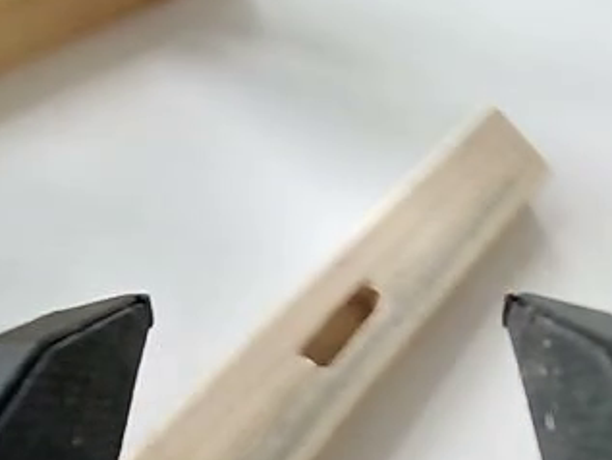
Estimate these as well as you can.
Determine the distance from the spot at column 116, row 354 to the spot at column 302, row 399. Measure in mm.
53 mm
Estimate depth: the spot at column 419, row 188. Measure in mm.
175 mm
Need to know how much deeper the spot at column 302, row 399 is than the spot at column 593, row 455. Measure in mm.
64 mm
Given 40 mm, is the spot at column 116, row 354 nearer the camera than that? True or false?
False
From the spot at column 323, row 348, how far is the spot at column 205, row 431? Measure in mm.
34 mm
